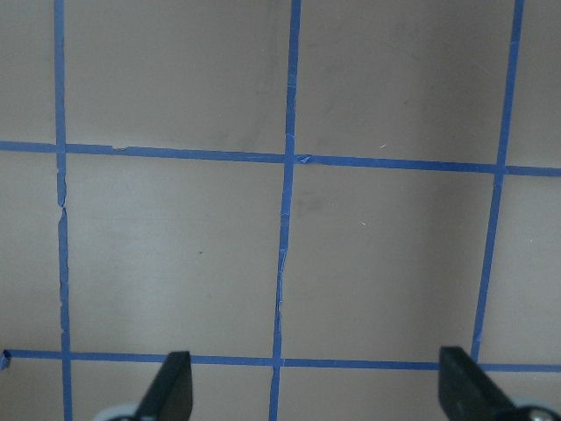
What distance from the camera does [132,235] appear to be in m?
0.447

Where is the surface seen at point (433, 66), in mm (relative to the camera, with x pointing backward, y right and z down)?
(-430, 160, -154)

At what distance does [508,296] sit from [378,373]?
178mm

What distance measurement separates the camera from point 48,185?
1.427ft

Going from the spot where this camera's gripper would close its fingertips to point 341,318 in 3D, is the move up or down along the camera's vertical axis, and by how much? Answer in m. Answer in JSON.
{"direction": "down", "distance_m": 0.066}

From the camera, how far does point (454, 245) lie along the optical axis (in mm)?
462

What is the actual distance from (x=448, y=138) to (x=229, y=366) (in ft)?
1.174

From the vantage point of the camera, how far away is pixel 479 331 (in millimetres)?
481

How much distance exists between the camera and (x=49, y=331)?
46.1cm

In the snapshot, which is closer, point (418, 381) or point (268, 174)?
point (268, 174)

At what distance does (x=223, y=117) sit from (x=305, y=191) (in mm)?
119

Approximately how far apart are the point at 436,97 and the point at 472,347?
0.295 m

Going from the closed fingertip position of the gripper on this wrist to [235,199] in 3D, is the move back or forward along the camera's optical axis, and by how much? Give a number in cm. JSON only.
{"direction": "forward", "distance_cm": 28.5}

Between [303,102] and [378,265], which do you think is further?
[378,265]

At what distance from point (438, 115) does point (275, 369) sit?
34.2cm

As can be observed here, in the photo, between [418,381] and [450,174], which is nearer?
[450,174]

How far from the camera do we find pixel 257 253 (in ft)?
1.495

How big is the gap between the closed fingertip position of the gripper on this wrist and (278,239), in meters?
0.295

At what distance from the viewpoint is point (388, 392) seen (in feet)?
1.606

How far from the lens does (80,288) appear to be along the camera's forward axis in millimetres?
454

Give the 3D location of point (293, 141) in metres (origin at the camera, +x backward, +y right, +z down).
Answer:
(-0.437, 0.012, -0.075)

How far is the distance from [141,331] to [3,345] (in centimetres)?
15.7

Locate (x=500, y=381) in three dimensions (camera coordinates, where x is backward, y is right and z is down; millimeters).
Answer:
(-492, 265, 207)

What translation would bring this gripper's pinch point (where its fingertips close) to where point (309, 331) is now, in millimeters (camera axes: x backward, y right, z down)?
(-313, 20, 82)

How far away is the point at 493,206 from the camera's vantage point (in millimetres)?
457
